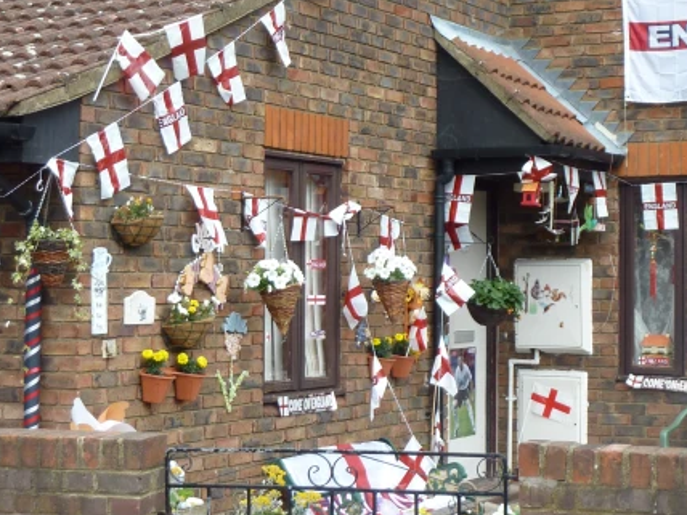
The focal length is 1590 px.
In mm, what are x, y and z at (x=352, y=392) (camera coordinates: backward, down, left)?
(-10882, 920, -60)

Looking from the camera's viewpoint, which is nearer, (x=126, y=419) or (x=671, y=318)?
(x=126, y=419)

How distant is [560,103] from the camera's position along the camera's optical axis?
40.7ft

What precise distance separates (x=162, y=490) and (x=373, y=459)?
4.18 metres

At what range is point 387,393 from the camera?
37.0 feet

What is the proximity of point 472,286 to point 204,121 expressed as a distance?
3.22m

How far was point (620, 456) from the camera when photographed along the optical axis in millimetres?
5688

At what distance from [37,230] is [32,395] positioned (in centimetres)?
93

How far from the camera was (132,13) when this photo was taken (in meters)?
9.62

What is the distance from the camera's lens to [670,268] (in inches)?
490

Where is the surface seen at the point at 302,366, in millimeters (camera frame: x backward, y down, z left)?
(-10457, 716, 269)

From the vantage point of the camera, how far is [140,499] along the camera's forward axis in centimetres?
606

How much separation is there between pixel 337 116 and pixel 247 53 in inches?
45.8

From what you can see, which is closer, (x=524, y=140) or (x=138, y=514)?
(x=138, y=514)

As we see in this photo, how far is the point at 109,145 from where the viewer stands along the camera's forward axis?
28.0 ft

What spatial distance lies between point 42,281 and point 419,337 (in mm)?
3617

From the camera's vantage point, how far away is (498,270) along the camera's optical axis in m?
13.0

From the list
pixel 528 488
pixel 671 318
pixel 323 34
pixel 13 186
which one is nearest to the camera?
pixel 528 488

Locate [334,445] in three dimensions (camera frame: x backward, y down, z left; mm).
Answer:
(-10754, 1266, 60)

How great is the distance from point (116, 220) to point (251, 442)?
1.91m

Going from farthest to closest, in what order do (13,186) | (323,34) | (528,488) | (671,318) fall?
(671,318) → (323,34) → (13,186) → (528,488)

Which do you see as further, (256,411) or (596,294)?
(596,294)

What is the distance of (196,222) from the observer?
30.8ft
